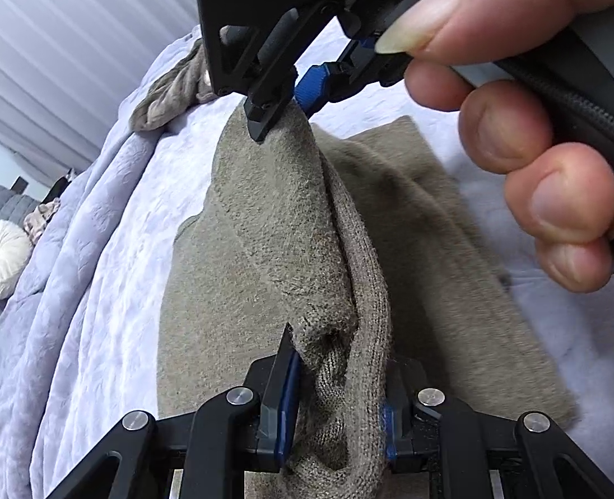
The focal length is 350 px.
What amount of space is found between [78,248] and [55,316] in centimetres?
13.8

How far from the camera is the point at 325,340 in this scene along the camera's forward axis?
0.09m

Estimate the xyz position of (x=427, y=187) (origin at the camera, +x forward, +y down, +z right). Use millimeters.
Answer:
(199, -38, 73)

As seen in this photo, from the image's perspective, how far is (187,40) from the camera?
1.18m

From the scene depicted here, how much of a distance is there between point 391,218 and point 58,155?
232.9cm

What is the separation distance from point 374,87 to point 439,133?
4.20 inches

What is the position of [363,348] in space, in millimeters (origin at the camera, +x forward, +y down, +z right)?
(88, 26, 15)

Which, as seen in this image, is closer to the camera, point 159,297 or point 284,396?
point 284,396

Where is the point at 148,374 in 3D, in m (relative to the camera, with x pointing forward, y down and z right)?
(0.315, 0.129, -0.166)

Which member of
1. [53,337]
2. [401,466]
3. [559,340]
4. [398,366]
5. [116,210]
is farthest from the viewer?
[116,210]

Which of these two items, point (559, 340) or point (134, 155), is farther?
point (134, 155)

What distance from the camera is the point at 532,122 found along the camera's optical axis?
0.05 m

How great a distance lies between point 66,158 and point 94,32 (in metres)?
0.84

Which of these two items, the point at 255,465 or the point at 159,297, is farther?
the point at 159,297

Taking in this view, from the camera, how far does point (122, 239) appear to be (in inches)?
20.12

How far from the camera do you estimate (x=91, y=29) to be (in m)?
1.24

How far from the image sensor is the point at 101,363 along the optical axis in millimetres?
390

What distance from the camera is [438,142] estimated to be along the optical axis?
0.22 metres

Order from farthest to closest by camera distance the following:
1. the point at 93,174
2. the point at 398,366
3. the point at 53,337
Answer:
the point at 93,174
the point at 53,337
the point at 398,366

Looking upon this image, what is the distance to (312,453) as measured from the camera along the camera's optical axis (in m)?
0.08

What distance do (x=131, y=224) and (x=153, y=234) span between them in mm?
111

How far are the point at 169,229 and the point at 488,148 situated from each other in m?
0.41

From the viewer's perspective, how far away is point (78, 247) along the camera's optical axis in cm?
56.4
